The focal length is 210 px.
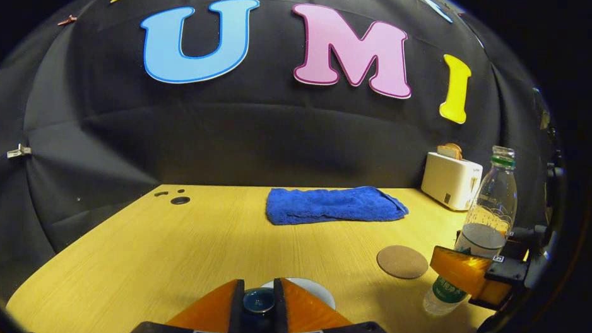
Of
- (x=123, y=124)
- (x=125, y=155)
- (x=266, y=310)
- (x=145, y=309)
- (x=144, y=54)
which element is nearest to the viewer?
(x=266, y=310)

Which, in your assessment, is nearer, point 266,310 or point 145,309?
point 266,310

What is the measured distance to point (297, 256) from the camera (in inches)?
11.08

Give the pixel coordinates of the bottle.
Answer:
(484, 224)

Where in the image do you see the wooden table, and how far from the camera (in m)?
(178, 248), 0.265 m

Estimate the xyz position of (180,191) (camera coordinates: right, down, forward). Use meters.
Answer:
(-0.340, 0.079, 0.524)

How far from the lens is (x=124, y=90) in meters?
0.384

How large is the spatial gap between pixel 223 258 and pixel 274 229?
129 millimetres

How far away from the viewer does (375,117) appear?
0.522 metres

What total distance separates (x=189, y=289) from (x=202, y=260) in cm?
6.8

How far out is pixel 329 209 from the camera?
419 millimetres

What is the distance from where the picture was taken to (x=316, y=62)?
1.462 feet

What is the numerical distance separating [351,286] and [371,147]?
1.451 ft

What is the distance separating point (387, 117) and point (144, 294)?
67.4 centimetres

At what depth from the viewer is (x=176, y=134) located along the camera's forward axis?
48.3 cm

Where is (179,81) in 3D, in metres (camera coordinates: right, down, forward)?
(-0.276, -0.258, 0.410)

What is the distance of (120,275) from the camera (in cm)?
15.9

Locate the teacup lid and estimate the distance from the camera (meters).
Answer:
(257, 304), 0.099 meters

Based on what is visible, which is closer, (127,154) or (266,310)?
(266,310)

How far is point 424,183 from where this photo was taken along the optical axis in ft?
1.994
